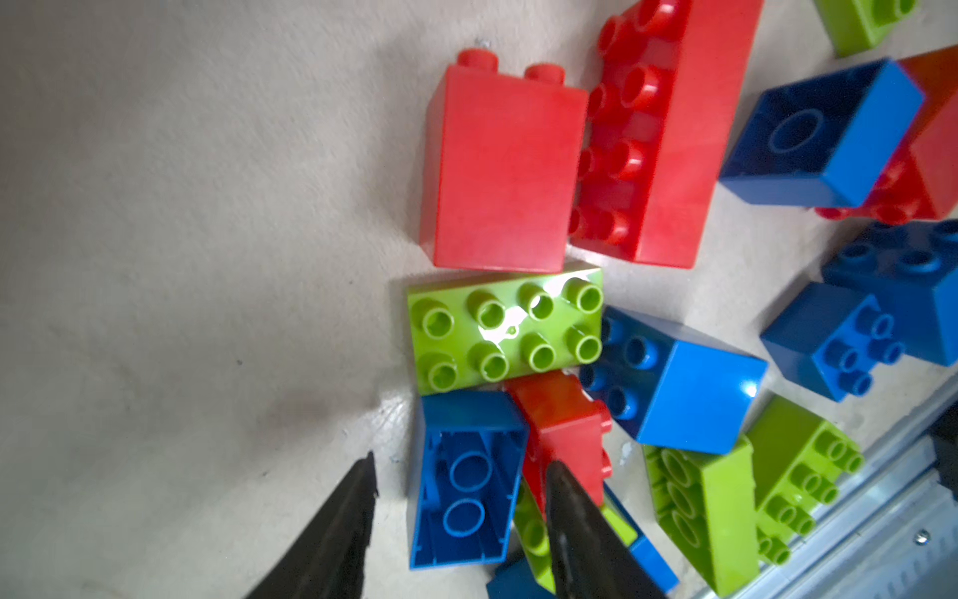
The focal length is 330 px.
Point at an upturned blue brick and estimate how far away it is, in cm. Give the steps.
Position in the image: (467, 498)
Opposite edges: (414, 478), (519, 484)
Size in pixels = sqrt((519 - 414)**2 + (484 - 478)**2) = 105 px
True size ~ 3.1 cm
Distance = focal length * true size / size in pixels = 330 * 3.1 / 105 = 9.7 cm
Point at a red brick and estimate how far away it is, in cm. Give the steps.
Position in the image: (565, 431)
Opposite edges: (526, 450), (608, 432)
Size in pixels = sqrt((608 - 526)**2 + (450 - 432)**2) = 84 px
True size ~ 2.5 cm
Distance = focal length * true size / size in pixels = 330 * 2.5 / 84 = 9.8 cm
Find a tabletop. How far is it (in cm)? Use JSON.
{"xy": [181, 260], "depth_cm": 9.2}
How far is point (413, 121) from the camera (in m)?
0.095
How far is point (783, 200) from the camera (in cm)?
11.4
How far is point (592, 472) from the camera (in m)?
0.102
